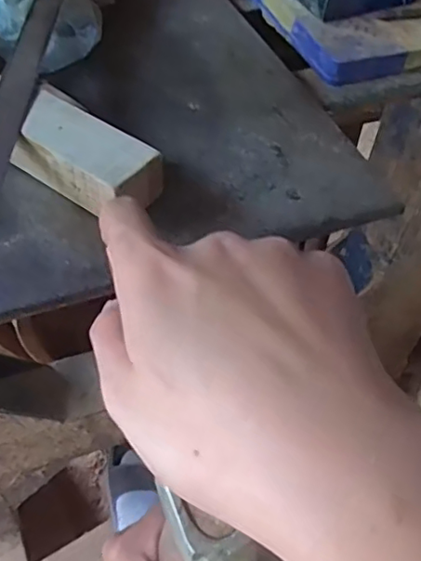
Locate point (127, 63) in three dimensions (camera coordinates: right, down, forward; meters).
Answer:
(-0.059, -0.154, 0.422)

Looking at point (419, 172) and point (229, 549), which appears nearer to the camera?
point (229, 549)

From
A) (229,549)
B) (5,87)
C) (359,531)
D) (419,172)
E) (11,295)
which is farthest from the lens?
(419,172)

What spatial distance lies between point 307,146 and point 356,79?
0.317 ft

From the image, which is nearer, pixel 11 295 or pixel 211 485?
pixel 211 485

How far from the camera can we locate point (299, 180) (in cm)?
34.7

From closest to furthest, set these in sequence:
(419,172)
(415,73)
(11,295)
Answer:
(11,295)
(415,73)
(419,172)

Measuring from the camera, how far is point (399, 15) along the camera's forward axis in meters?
0.458

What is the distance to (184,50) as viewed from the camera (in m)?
0.436

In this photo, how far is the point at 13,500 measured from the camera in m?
0.790

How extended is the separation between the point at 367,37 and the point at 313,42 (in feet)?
0.129

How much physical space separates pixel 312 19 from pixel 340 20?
0.069 feet

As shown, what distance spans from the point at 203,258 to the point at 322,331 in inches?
1.84

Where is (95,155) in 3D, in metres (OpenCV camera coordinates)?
(-0.059, -0.064, 0.302)

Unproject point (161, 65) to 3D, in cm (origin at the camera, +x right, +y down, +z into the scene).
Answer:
(-3.5, -15.3, 42.3)

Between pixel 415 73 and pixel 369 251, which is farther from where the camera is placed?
pixel 369 251

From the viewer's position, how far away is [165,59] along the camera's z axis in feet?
1.406

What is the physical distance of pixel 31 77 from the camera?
34.3cm

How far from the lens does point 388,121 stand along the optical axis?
65.3 cm

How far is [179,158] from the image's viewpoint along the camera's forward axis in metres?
0.351

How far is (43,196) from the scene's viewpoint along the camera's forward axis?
1.068 ft

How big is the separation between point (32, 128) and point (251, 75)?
172 millimetres

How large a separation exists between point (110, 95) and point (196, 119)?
0.062 meters
